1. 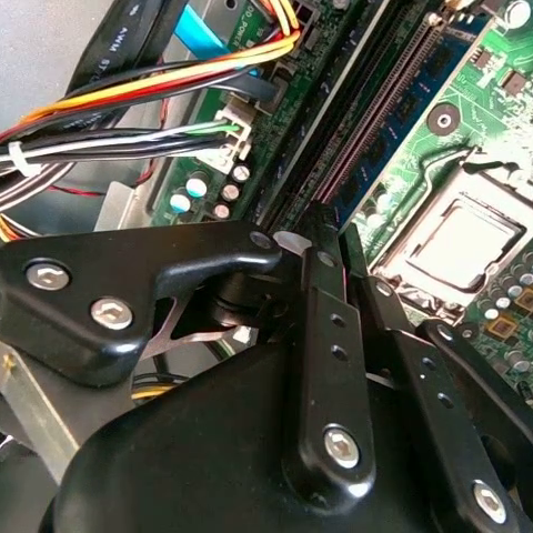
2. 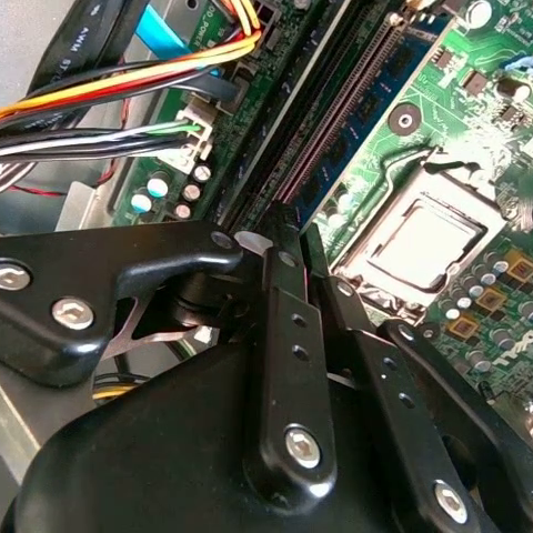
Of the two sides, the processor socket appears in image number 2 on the right.
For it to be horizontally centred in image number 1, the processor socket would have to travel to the left.
